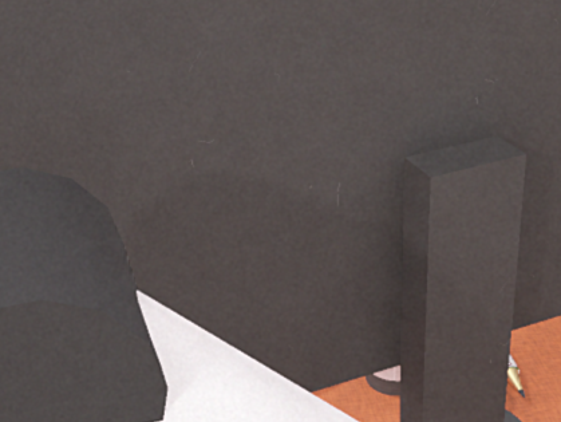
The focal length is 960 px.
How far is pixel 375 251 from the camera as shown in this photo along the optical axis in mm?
508

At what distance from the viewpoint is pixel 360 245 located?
502 millimetres

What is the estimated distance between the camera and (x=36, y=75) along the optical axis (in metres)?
0.393

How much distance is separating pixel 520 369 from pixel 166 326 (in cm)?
53.5

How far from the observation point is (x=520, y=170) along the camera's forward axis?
0.487 meters

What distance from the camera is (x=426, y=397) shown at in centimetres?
53.3

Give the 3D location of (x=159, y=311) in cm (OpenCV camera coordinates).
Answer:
(-3.9, 3.2, 30.7)

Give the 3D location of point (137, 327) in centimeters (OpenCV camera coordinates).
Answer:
(-4.1, 3.3, 27.4)

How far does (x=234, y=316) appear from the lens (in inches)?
19.29

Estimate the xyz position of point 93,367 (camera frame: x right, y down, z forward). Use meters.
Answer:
(-0.053, 0.044, 0.270)

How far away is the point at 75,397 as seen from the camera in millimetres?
273

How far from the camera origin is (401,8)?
44.9 centimetres

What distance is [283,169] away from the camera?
46.2 cm
